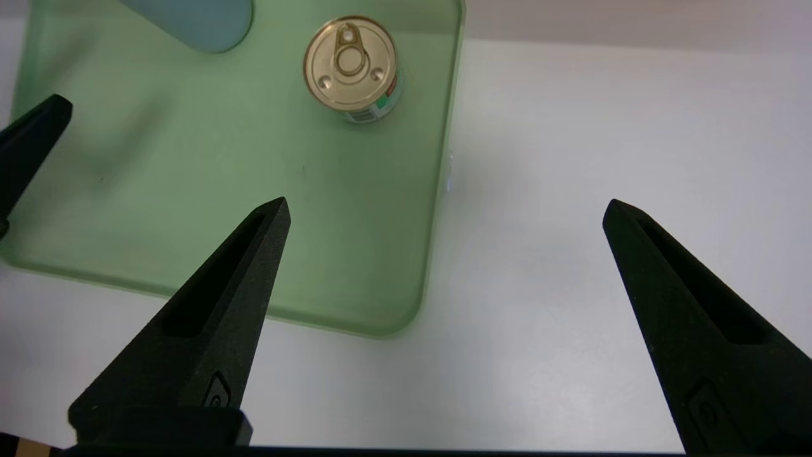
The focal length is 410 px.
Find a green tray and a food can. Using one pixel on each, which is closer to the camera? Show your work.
Green tray: at (201, 135), depth ~ 33.6 cm
Food can: at (353, 78), depth ~ 27.8 cm
Depths: 27.8 < 33.6
Closer: food can
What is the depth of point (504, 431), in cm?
28.2
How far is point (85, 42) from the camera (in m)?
0.362
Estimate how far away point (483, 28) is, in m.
0.304
